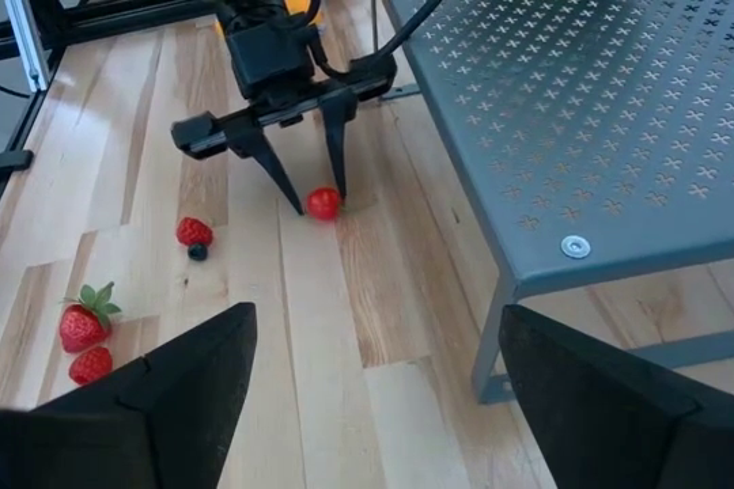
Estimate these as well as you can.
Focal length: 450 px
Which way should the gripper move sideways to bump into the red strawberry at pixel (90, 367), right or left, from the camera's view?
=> Left
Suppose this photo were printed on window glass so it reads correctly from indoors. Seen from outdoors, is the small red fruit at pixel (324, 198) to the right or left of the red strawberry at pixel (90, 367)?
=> Left
